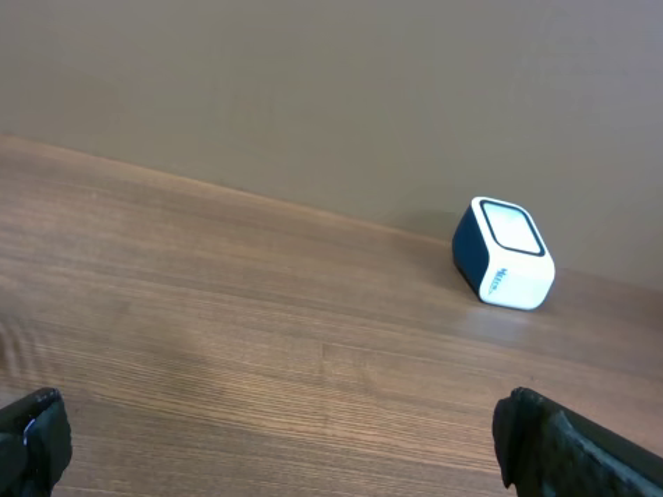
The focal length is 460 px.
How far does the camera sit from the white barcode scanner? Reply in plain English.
Seen from the camera, the white barcode scanner lies at a depth of 51.5 centimeters.
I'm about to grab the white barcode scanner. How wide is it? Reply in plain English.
Side to side, the width of the white barcode scanner is about 12.1 centimeters.
